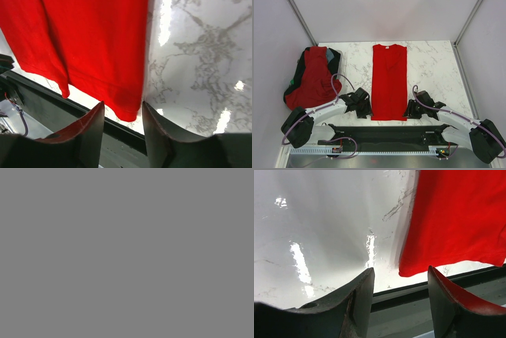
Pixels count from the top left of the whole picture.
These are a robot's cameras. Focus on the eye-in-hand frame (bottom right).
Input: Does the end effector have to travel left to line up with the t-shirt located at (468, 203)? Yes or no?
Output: No
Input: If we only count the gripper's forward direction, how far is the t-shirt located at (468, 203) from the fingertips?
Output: 4.2 cm
